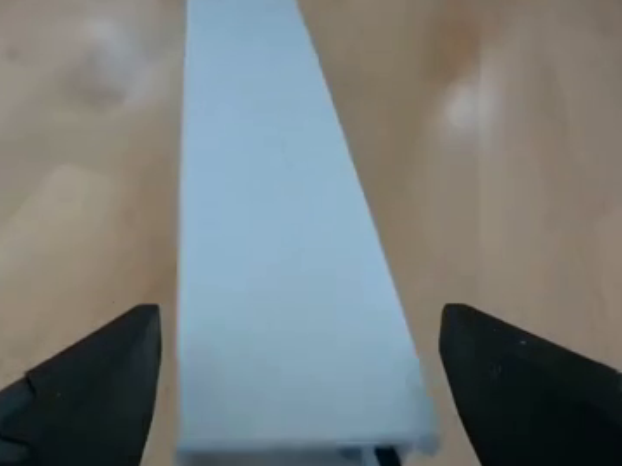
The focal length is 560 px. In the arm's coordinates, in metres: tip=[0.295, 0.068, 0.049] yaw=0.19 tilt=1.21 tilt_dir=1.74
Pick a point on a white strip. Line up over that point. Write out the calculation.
White strip: at (300, 376)
Where the gripper would land: (306, 342)
Error right in the image ≈ -0.002 m
Error up in the image ≈ -0.008 m
Image right, in the arm's axes = (cos(yaw), sin(yaw)) = (cos(0.19), sin(0.19)) = (0.982, 0.189)
Image up, in the arm's axes = (-sin(yaw), cos(yaw)) = (-0.189, 0.982)
Move = error right × image right + error up × image up = -0.002 × (0.982, 0.189) + (-0.008) × (-0.189, 0.982) = (0.000, -0.008) m
Target = tip + move = (0.295, 0.068) + (0.000, -0.008) = (0.295, 0.060) m
Length of the move = √(0.000² + (-0.008)²) = 0.008 m
Lined up before the move (within 0.02 m)? 0.008 < 0.02, so yes
